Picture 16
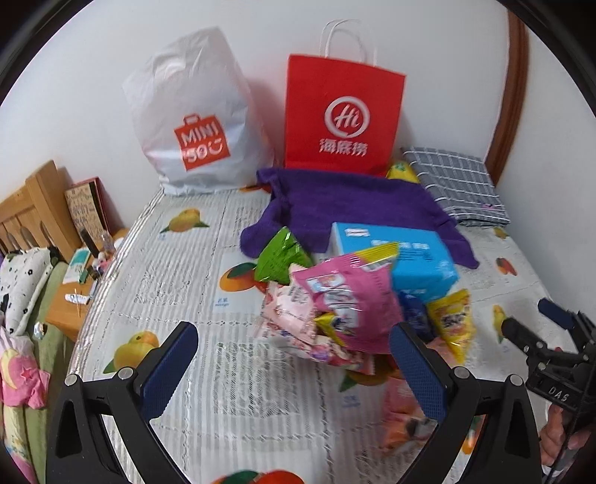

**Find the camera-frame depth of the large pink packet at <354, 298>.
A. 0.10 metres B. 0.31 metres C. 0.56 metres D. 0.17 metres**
D. 0.17 metres

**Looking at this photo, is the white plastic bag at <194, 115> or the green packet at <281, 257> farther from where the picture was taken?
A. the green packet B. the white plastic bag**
B. the white plastic bag

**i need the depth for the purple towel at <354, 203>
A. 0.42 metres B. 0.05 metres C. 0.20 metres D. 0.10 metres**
A. 0.42 metres

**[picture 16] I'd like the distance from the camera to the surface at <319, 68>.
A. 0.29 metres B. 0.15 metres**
A. 0.29 metres

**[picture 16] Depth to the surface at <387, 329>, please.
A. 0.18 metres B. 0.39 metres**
A. 0.18 metres

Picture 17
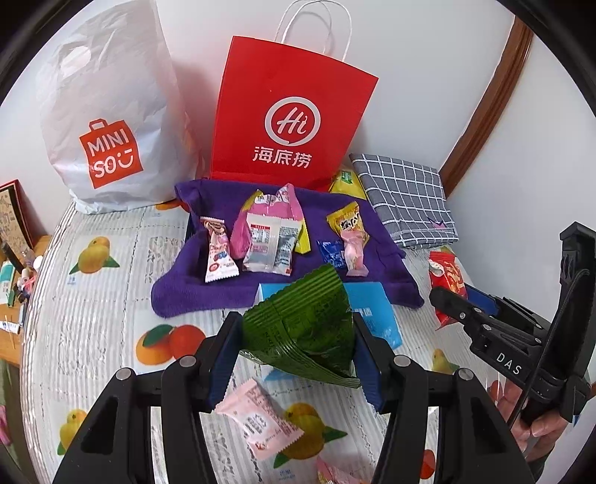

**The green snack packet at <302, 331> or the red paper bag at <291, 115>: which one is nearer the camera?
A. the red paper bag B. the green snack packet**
B. the green snack packet

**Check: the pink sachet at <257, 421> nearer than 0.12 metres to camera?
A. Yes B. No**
B. No

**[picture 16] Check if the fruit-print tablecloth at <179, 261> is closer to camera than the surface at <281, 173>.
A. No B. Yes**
B. Yes

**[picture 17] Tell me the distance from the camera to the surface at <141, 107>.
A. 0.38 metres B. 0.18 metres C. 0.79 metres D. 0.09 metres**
B. 0.18 metres

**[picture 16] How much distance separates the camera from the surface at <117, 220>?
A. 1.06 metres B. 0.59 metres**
B. 0.59 metres

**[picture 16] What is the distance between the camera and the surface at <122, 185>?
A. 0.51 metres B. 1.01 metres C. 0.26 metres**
A. 0.51 metres

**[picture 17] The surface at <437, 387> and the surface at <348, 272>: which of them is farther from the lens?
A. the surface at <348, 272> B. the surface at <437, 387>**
A. the surface at <348, 272>

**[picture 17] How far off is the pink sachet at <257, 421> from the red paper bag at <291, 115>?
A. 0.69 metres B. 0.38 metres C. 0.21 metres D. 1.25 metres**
B. 0.38 metres

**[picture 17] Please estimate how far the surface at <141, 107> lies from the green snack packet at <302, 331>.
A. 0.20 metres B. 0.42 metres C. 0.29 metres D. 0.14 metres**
C. 0.29 metres

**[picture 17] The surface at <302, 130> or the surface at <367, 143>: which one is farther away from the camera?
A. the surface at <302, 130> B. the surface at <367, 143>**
B. the surface at <367, 143>

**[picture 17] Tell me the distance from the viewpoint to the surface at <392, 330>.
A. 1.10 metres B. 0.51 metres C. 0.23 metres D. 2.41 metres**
C. 0.23 metres

